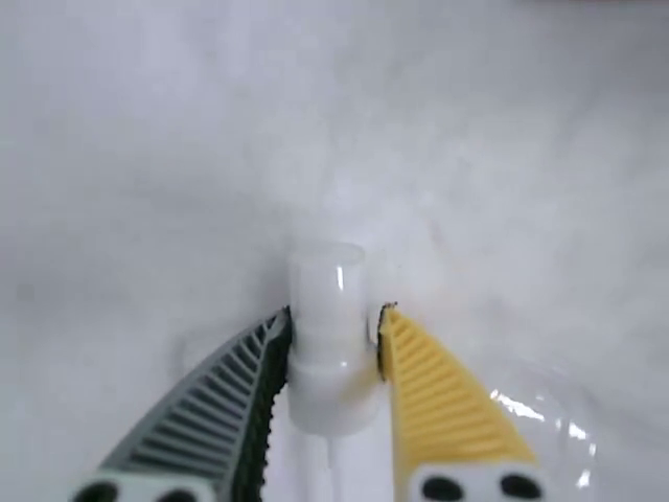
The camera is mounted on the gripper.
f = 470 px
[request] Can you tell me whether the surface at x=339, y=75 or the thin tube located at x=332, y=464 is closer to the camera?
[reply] surface at x=339, y=75
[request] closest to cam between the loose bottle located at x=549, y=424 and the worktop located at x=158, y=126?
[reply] worktop
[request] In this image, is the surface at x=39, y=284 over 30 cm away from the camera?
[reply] No.
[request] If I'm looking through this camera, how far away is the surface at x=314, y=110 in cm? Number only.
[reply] 11.3
